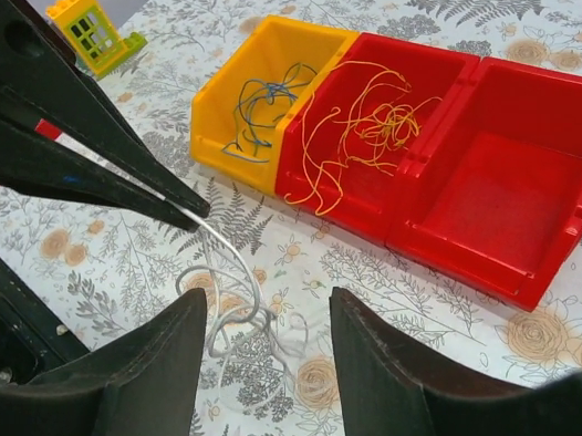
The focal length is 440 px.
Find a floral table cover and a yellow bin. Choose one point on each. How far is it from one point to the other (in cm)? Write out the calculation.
Floral table cover: pixel (105, 266), depth ≈ 48.0 cm
Yellow bin: pixel (282, 43), depth ≈ 49.8 cm
Difference in the image plane ≈ 32.2 cm
Depth difference = 49.8 − 48.0 = 1.8 cm
Distance = √(difference in the image plane² + depth difference²) = √(32.2² + 1.8²) = 32.3 cm
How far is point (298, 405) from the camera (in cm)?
35.3
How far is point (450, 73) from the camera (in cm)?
39.5
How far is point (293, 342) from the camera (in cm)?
38.0
